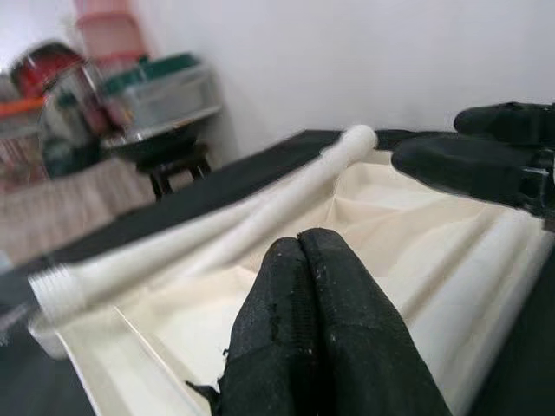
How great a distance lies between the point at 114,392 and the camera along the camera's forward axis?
0.263m

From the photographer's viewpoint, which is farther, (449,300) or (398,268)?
(398,268)

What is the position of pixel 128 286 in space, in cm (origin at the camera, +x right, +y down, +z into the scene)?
(-16.6, 8.6, 38.1)

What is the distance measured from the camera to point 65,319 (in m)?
0.345

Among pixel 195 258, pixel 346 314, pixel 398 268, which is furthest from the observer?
pixel 195 258

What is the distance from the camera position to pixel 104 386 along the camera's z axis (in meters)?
0.267

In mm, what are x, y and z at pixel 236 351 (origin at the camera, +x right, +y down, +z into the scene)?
(-8, 25, 62)

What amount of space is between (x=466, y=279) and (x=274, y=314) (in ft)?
0.892

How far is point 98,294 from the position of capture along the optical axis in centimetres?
36.2

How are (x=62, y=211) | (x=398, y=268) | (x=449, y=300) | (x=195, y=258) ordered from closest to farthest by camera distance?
(x=449, y=300) → (x=398, y=268) → (x=195, y=258) → (x=62, y=211)

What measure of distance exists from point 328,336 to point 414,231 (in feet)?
1.135

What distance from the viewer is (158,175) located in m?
1.156

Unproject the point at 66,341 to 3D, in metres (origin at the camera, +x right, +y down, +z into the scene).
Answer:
(-0.201, 0.125, 0.326)

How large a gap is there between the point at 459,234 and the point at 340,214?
142 mm

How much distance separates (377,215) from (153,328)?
274 millimetres

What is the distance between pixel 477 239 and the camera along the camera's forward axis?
0.329 m

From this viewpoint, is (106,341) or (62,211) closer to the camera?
(106,341)

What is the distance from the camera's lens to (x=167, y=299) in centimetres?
35.8

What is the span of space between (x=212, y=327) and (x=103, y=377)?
0.091 m

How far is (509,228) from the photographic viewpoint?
32.6cm

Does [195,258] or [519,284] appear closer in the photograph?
[519,284]

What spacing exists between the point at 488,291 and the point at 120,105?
1143 mm

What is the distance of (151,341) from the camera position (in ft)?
1.026
